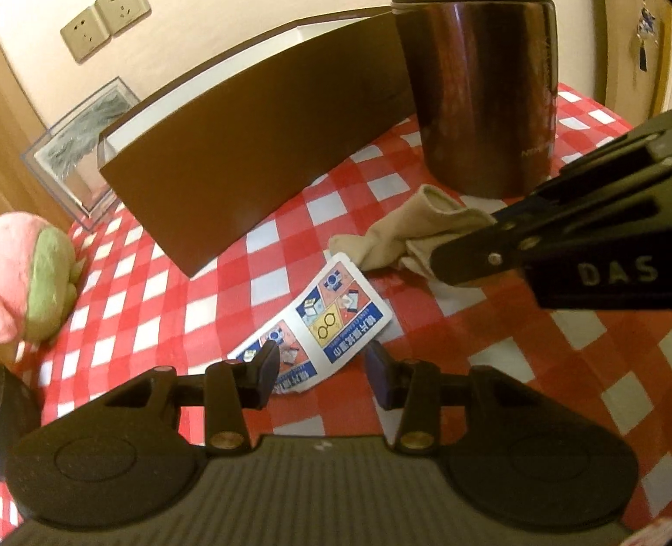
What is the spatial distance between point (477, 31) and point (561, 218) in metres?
0.128

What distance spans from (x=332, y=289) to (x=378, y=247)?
34 mm

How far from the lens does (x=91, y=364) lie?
21.5cm

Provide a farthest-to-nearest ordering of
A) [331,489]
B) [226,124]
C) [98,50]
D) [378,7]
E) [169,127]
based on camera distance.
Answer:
[98,50] > [378,7] > [226,124] > [169,127] > [331,489]

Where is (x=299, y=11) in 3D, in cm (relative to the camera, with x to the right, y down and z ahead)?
(-5.4, -42.5, 40.1)

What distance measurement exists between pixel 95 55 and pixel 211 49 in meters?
0.218

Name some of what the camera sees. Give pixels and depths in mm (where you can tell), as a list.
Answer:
- beige sock [401, 236]
- clear acrylic case [79, 150]
- printed wipe packet [319, 323]: 175 mm
- brown box [254, 158]: 229 mm

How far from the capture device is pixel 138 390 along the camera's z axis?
0.078 metres

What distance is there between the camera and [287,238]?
0.787 feet

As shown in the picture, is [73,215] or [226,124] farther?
[73,215]

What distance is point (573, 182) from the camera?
0.111 meters

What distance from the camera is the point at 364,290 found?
0.167 metres

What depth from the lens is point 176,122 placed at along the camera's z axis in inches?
6.94

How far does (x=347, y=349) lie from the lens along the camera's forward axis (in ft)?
0.540

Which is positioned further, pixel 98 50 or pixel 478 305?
pixel 98 50

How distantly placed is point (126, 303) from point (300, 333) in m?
0.184

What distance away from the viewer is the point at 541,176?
0.640 ft

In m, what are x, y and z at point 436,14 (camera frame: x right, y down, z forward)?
(0.056, -0.138, 0.128)
